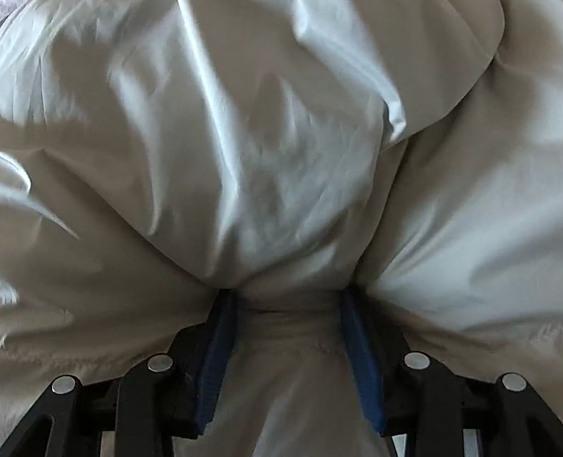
Range to the jacket at (264, 108) (cm)? Digits only. 8.4
How far is the spot at pixel (172, 87) from me, looking through this camera (cm)? Digits only. 8.6
From the camera's point of view, is the spot at pixel (69, 231) more than 20 centimetres away? Answer yes or no. no
How far is the spot at pixel (27, 182) from where the picture was taken (cm)? Digits only. 8.2
Quick one: depth of the spot at pixel (333, 421) (cm)? Digits only. 9.7
I'd like the distance from the camera to the spot at pixel (292, 159). Give it in cm. Digits only. 8.7
